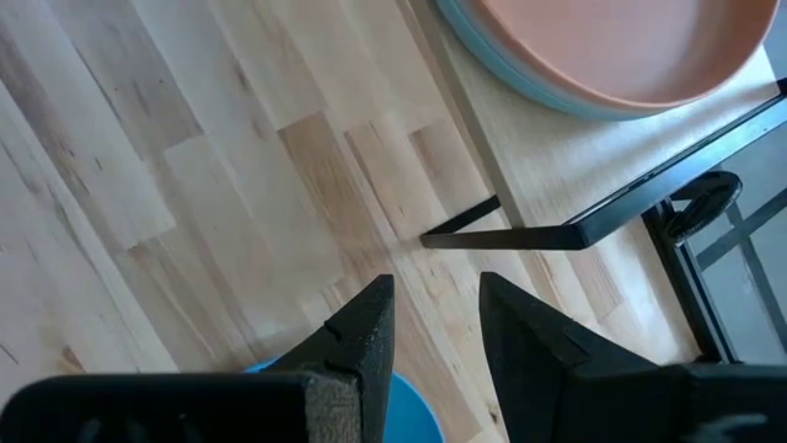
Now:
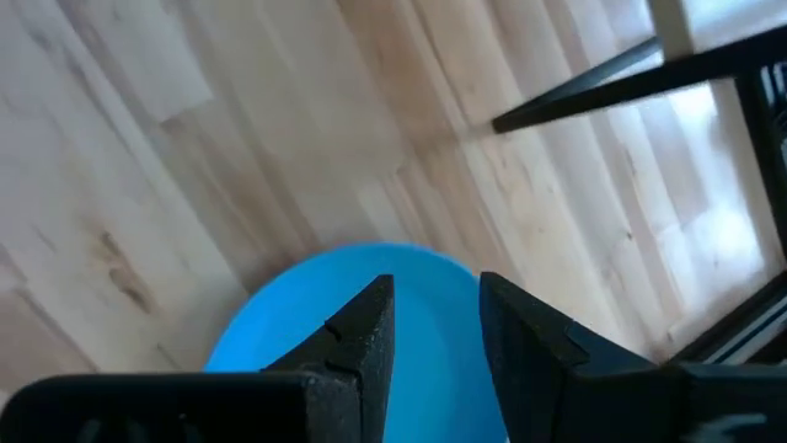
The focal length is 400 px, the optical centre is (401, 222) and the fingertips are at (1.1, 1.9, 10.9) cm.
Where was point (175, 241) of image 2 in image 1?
[131, 352]
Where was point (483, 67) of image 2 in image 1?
[411, 191]
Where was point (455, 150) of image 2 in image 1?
[388, 263]
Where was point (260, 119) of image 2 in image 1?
[215, 244]
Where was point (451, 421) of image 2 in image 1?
out of view
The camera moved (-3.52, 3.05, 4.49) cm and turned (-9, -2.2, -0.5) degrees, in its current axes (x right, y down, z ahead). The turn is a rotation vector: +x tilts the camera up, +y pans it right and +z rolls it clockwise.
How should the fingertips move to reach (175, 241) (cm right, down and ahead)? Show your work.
In image 1: (131, 352)
Lens distortion: small
With the camera's turn undone = (131, 352) rotated by (9, 2.2, 0.5) degrees = (161, 281)
Shift in y = 281 - 241 = 40 px
Pixels from centre = 281 - 222 = 59 px
Depth = (focal length * move down - pixels from centre * move ahead) / shift = (400 * 3.05 - 59 * 4.49) / 40 = (1220 - 264.91) / 40 = 955.09 / 40 = 23.9 cm
Right of the camera: about -13.7 cm
Down from the camera: about 1.2 cm
Offset = (right, down, depth) - fingertips = (-13.7, 1.2, 23.9) - (1.1, 1.9, 10.9) = (-14.8, -0.7, 13.0) cm
Would closing now pinch that exact spot? no
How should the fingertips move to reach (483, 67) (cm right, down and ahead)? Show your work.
In image 1: (411, 191)
Lens distortion: small
With the camera's turn undone = (411, 191) rotated by (9, 2.2, 0.5) degrees = (427, 127)
Shift in y = 127 - 67 = 60 px
Pixels from centre = 127 - 222 = -95 px
Depth = (focal length * move down - pixels from centre * move ahead) / shift = (400 * 3.05 - (-95) * 4.49) / 60 = (1220 - (-426.55)) / 60 = 1646.55 / 60 = 27.4 cm
Right of the camera = (x - centre x) * depth / focal length = (483 - 401) * 27.4 / 400 = 5.6 cm
Down from the camera = (y - centre y) * depth / focal length = (67 - 222) * 27.4 / 400 = -10.6 cm
Offset = (right, down, depth) - fingertips = (5.6, -10.6, 27.4) - (1.1, 1.9, 10.9) = (4.5, -12.5, 16.5) cm
Would closing now pinch that exact spot? no
